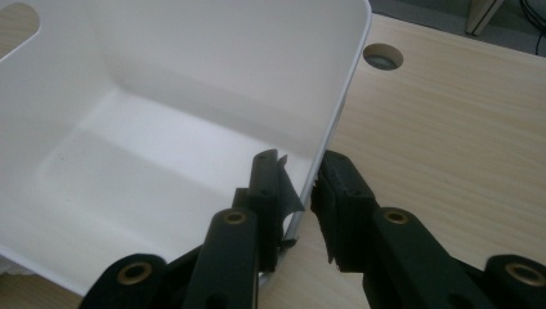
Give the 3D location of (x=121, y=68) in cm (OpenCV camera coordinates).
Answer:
(-15.7, -8.9, 28.9)

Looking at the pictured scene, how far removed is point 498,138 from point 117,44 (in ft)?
1.294

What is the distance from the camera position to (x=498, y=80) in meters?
0.323

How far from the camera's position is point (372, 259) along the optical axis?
0.071m

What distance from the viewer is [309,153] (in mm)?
259

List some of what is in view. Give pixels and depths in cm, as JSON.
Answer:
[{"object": "bin", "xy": [160, 147], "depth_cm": 27.0}]

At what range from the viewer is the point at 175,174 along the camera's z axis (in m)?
0.256

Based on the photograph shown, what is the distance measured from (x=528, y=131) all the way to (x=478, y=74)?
86 mm

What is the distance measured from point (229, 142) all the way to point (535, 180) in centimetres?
28.7

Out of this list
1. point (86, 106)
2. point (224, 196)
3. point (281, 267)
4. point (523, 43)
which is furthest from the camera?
point (523, 43)

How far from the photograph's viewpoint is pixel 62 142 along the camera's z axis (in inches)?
10.52

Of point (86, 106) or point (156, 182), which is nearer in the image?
point (156, 182)

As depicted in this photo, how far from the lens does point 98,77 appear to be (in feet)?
0.933

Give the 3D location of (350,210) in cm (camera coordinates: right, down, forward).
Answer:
(2.0, 1.5, 7.3)

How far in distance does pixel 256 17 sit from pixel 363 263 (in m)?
0.190

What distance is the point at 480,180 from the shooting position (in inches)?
10.12

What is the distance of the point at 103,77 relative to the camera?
11.39 inches

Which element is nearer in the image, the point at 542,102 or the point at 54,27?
the point at 54,27
